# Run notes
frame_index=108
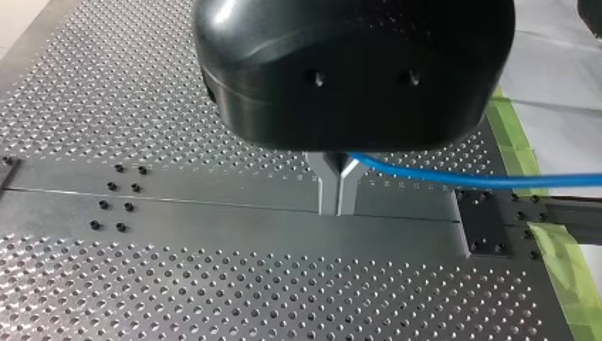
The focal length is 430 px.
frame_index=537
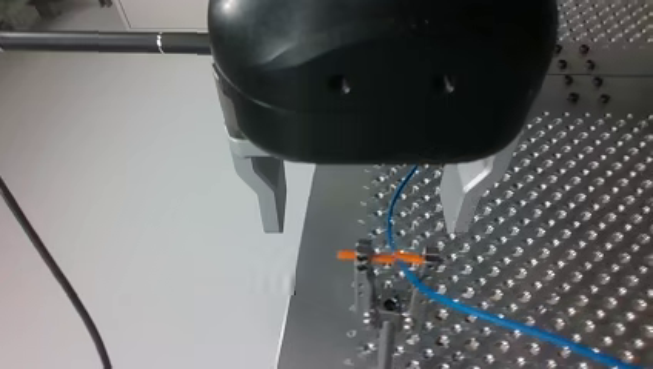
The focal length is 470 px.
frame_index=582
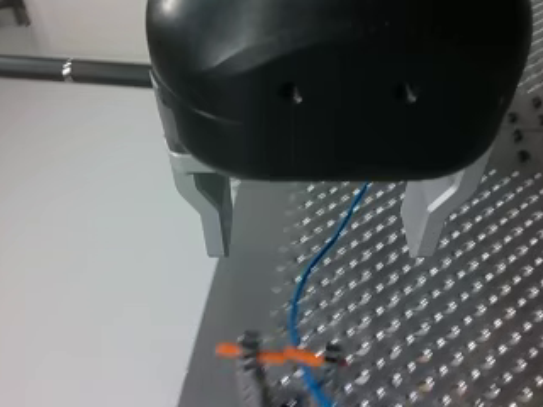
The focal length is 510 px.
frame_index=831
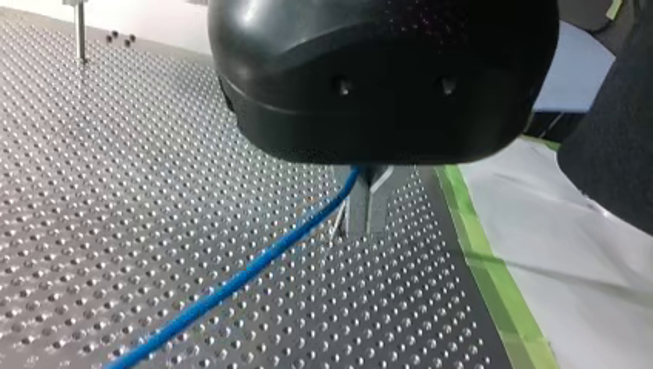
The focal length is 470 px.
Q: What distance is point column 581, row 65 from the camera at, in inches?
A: 42.8
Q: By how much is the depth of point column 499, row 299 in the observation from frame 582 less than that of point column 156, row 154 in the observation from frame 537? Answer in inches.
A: 39.3
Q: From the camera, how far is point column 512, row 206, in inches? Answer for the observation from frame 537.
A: 15.7
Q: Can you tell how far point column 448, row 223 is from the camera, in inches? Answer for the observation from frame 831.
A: 23.3
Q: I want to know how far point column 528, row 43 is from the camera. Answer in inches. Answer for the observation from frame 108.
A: 33.9
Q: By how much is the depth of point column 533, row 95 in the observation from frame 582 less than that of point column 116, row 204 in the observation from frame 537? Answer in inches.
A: 26.9
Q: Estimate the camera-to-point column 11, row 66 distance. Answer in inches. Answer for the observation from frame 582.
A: 26.1
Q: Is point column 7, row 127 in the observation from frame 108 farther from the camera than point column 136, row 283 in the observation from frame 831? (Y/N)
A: Y
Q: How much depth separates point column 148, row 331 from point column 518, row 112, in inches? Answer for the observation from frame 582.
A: 5.7
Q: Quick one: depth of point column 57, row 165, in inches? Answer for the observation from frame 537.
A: 53.7
